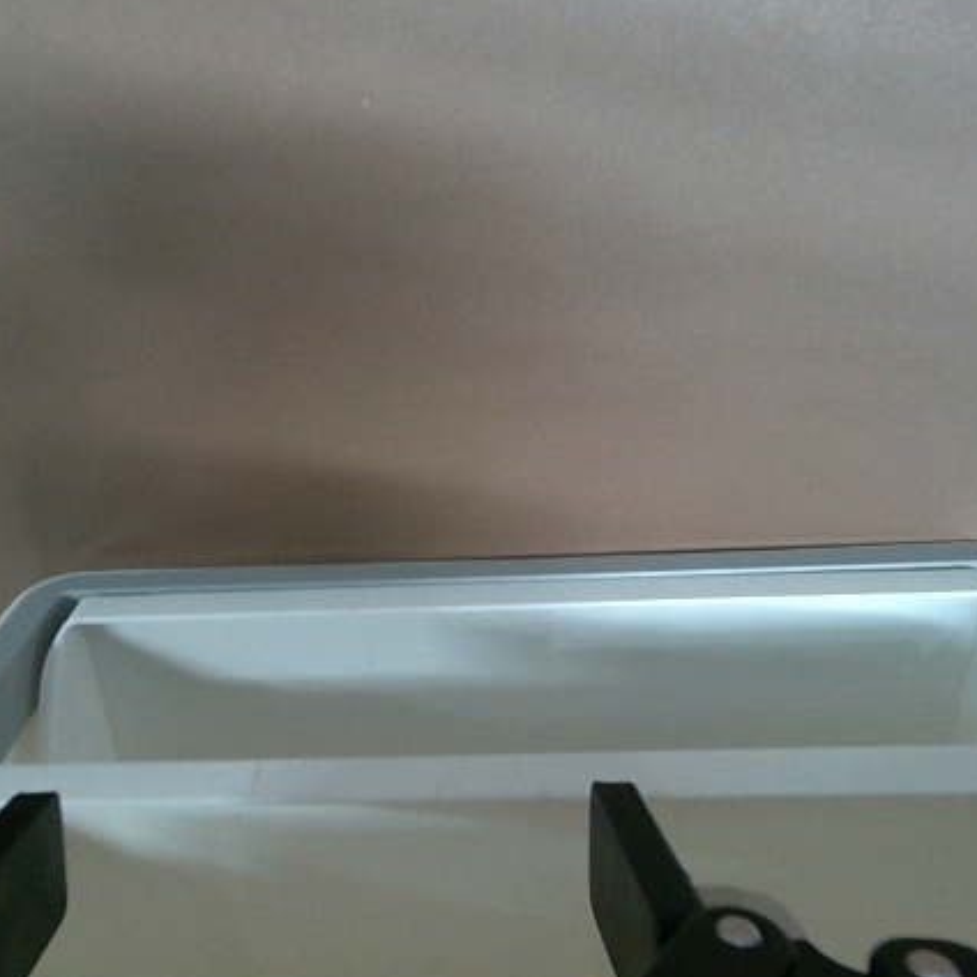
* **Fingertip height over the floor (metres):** 0.10
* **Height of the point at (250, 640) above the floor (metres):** 0.02
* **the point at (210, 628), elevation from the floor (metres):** 0.02
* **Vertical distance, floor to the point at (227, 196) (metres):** 0.00
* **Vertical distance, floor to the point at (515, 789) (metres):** 0.09
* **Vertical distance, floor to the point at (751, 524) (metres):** 0.00
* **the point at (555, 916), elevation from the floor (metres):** 0.09
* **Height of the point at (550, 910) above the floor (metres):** 0.09
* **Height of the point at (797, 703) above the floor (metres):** 0.03
